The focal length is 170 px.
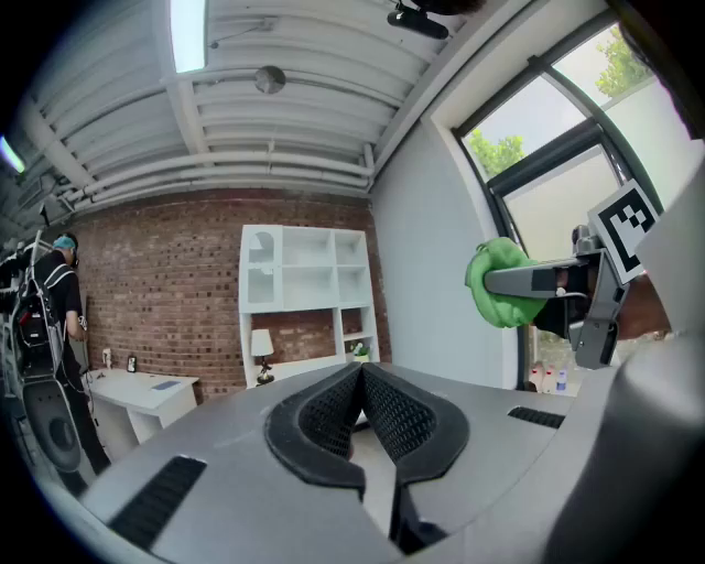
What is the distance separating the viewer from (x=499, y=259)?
15.8cm

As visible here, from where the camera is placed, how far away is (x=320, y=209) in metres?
1.714

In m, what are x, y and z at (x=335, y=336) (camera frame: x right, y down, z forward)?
(-0.182, 0.499, 1.432)

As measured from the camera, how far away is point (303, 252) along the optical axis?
1.491 m

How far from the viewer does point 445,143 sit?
945mm

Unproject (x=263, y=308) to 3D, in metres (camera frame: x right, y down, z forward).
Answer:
(-0.647, 0.200, 1.074)

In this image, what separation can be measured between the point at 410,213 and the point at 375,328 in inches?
41.80

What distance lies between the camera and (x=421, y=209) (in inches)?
49.81

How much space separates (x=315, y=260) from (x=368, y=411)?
1.501 m

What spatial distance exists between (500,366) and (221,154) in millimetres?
2588

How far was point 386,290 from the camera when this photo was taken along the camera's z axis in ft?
5.832

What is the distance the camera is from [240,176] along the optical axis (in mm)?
1311

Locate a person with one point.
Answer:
[55, 289]

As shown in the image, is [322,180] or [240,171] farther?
[322,180]

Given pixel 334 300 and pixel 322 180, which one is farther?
pixel 322 180

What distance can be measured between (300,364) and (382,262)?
1312 millimetres

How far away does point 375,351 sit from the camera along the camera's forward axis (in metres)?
1.344

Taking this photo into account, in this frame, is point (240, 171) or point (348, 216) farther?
point (348, 216)
